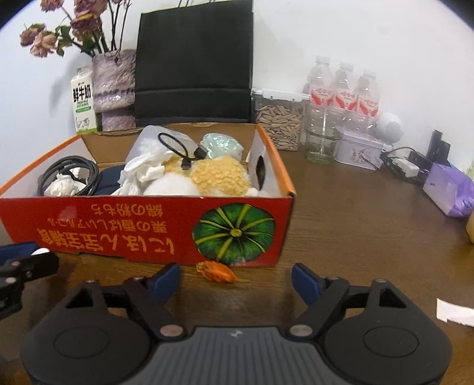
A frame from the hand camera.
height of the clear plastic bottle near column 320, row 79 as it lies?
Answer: 215 millimetres
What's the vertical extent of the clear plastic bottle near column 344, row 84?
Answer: 216 millimetres
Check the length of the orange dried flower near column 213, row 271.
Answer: 39 millimetres
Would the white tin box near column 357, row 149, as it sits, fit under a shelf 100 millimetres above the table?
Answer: yes
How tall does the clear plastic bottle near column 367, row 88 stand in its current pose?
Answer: 213 millimetres
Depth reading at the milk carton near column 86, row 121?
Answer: 450 millimetres
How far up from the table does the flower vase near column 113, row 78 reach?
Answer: 222 millimetres
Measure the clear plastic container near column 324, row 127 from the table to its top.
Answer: 94 millimetres
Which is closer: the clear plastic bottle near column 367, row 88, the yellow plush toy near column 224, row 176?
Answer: the yellow plush toy
